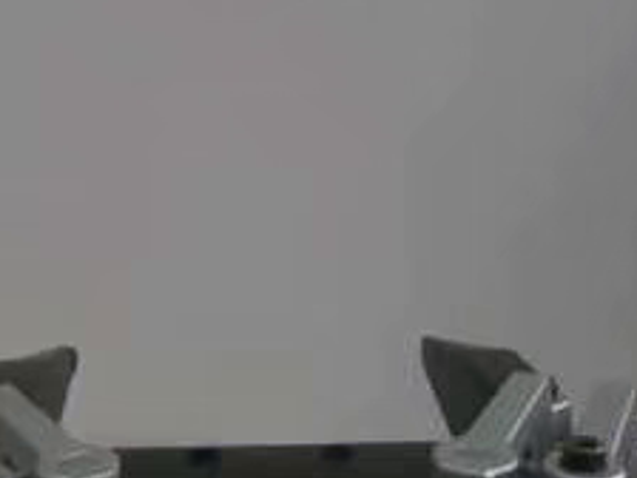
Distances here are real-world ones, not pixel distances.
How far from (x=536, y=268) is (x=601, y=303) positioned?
0.05 m

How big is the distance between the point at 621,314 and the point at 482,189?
11.8cm

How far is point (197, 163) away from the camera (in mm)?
549

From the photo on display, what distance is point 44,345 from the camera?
558 mm

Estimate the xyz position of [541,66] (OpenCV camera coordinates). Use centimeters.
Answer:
(13.1, -10.3, 56.4)

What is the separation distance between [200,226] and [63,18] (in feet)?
0.48

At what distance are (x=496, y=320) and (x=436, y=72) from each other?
155 mm

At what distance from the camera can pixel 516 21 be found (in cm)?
55.7

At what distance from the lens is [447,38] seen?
0.55 metres

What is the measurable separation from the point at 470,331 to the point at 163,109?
0.753 ft

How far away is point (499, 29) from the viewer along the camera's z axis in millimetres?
556

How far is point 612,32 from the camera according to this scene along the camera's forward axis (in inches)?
22.26

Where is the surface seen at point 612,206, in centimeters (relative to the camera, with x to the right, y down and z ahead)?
(17.6, -2.1, 58.5)

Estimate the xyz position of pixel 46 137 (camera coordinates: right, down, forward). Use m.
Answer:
(-0.160, -0.059, 0.536)

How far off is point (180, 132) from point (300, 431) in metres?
0.20

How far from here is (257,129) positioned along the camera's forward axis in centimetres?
55.0

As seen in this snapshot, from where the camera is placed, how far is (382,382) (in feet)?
1.93

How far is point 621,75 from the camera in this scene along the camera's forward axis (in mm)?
571
